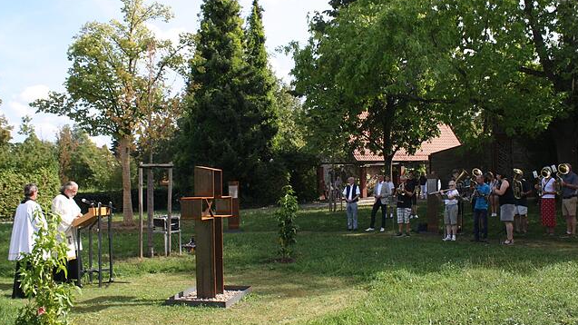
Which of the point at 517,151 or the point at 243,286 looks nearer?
the point at 243,286

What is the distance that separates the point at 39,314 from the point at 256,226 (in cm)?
1515

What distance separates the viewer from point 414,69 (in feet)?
53.4

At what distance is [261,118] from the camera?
3379cm

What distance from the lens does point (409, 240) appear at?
49.6 ft

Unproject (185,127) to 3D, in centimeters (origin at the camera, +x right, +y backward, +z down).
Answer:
(-620, -3532, -210)

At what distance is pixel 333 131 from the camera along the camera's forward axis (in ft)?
86.5

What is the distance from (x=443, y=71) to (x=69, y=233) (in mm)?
10166

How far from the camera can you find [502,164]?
28468 mm

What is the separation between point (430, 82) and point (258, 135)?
1504 centimetres

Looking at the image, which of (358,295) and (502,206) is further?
(502,206)

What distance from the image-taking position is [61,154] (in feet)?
143

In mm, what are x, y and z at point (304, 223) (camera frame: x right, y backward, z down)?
(551, -20780, 2172)

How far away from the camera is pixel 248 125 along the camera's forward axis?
3349cm

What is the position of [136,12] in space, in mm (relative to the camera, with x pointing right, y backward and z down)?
(-5536, -21384, -5461)

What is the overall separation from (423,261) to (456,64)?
308 inches

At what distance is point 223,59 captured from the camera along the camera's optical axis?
3348 cm

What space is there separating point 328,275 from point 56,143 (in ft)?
171

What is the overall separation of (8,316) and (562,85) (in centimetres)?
1849

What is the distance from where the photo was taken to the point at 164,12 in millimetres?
21881

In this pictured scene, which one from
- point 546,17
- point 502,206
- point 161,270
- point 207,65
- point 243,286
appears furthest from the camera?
point 207,65

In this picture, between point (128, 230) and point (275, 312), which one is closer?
point (275, 312)

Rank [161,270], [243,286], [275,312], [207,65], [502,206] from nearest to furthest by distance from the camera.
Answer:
1. [275,312]
2. [243,286]
3. [161,270]
4. [502,206]
5. [207,65]
